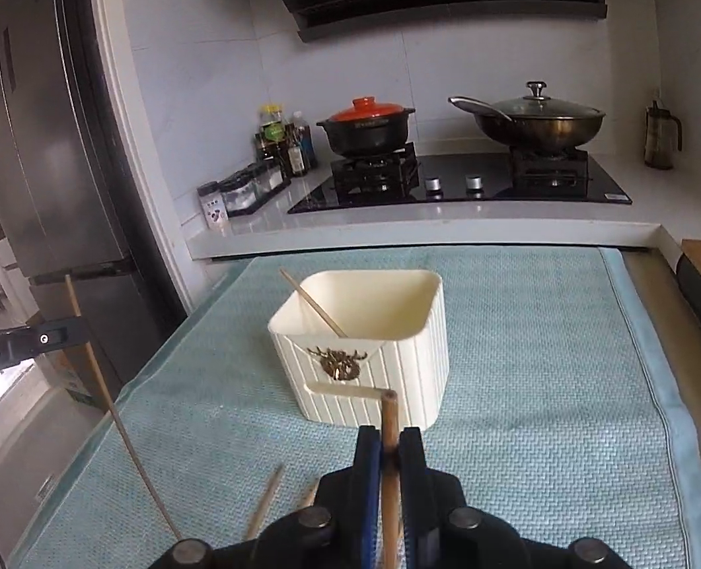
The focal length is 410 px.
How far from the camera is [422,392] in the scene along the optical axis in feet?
1.24

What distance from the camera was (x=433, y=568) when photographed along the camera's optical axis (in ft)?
0.21

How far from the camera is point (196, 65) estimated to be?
946 mm

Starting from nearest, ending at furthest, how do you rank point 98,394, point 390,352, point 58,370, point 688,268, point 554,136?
point 390,352 < point 688,268 < point 554,136 < point 98,394 < point 58,370

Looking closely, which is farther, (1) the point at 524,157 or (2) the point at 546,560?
(1) the point at 524,157

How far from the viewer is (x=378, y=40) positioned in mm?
1104

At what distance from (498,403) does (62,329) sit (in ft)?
1.38

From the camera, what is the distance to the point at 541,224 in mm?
667

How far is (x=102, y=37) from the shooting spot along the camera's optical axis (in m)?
0.65

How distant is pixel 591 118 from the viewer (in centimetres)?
72.3

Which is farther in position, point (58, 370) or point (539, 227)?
point (58, 370)

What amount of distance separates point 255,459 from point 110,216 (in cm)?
82.1

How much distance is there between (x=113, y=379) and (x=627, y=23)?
7.096 ft

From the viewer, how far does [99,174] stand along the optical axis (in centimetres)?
85.9

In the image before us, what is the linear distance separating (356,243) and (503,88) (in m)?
0.72

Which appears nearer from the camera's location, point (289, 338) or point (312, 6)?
point (289, 338)

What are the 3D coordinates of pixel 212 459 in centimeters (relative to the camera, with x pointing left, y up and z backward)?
(16.7, -20.0, -42.7)

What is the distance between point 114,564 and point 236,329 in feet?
1.39

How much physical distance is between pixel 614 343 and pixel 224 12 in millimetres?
1320

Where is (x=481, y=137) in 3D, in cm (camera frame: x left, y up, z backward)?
(-39.9, 46.9, -116.7)

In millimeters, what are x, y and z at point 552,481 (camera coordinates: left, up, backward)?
(-187, -181, -312)

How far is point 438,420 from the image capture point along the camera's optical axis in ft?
1.35

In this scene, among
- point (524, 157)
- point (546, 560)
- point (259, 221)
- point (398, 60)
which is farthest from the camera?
point (398, 60)
